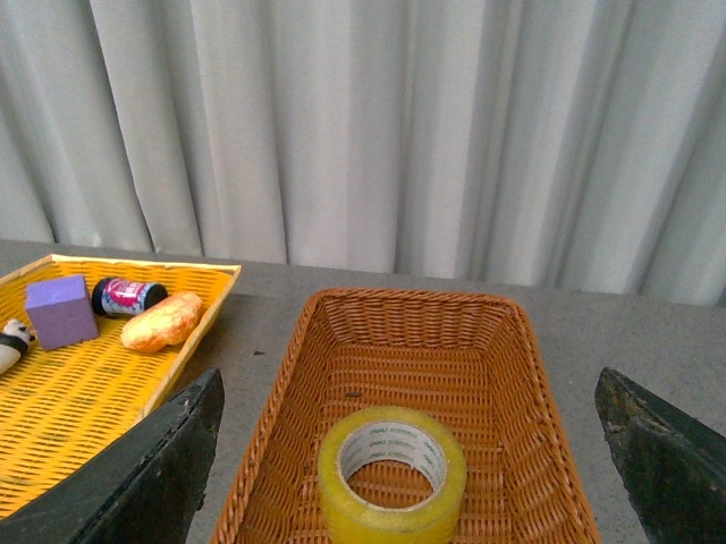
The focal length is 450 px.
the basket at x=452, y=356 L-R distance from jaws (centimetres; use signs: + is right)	9.0
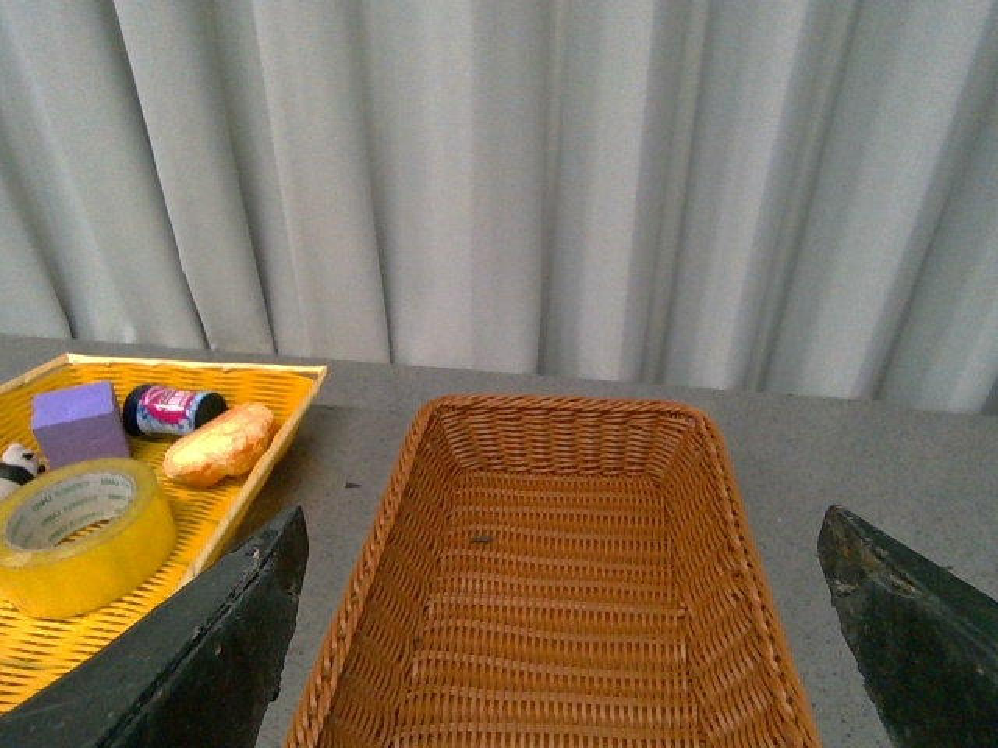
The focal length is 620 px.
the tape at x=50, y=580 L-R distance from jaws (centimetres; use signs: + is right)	-29.6
